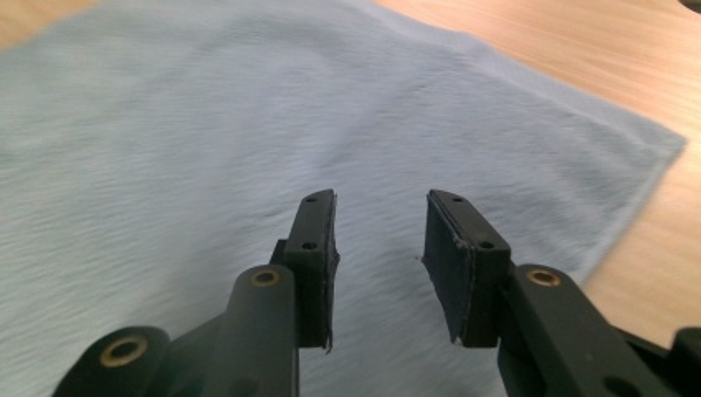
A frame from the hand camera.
what is distance between the cloth @ (250,124) and the spot at pixel (319,100)
A: 3.8 centimeters B: 2.5 centimeters

A

If I'm looking through this camera, how far away is the towel @ (673,144)?
A: 8.5 centimeters B: 15.3 centimeters C: 4.7 centimeters

B

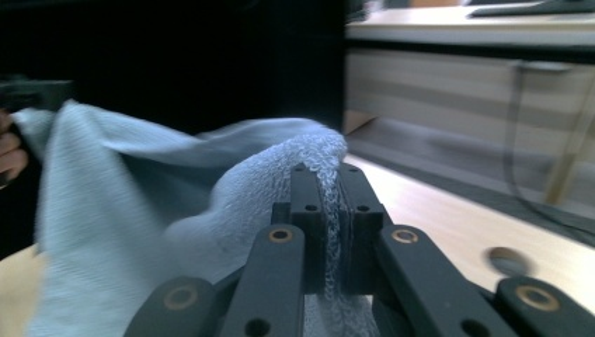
what is distance between the spot at pixel (386,114) and the spot at pixel (268,267)
A: 173.8 centimeters B: 294.9 centimeters

A

If I'm looking through this camera, how far away is the spot at pixel (559,48)?
A: 81.7 centimeters B: 147.1 centimeters

A

